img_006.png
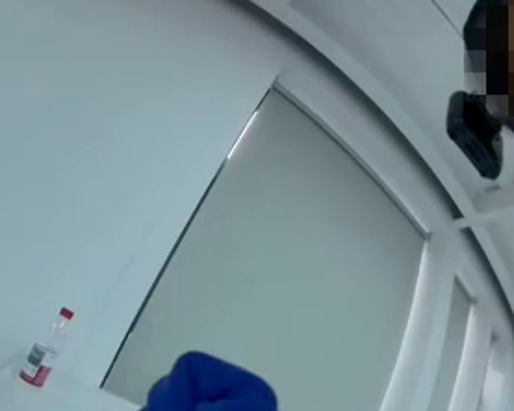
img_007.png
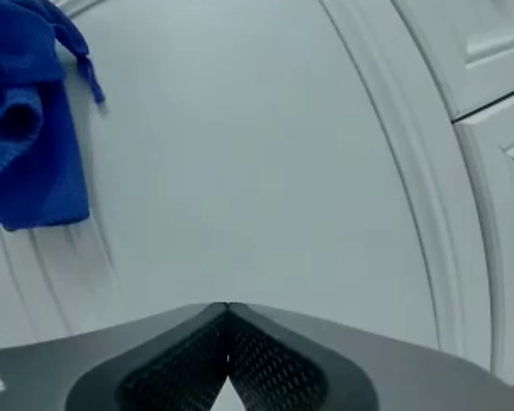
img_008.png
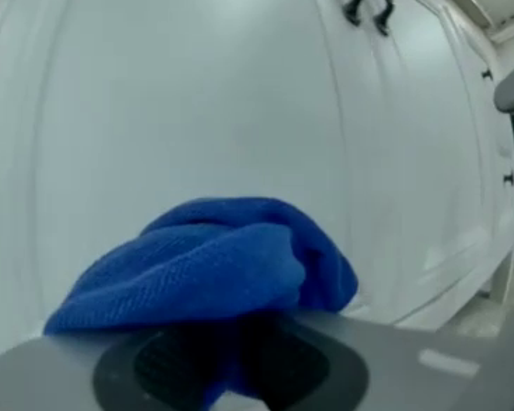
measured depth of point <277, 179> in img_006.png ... 1.442 m
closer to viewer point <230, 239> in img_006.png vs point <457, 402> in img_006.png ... point <230, 239> in img_006.png
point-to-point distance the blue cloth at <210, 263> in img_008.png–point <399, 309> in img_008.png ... 0.192 m
